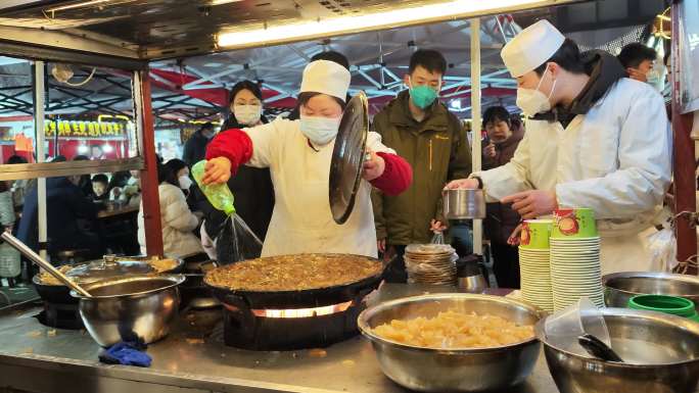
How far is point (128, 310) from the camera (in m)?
1.64
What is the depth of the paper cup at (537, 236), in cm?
154.2
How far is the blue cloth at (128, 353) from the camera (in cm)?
154.0
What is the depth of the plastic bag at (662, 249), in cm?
218.4
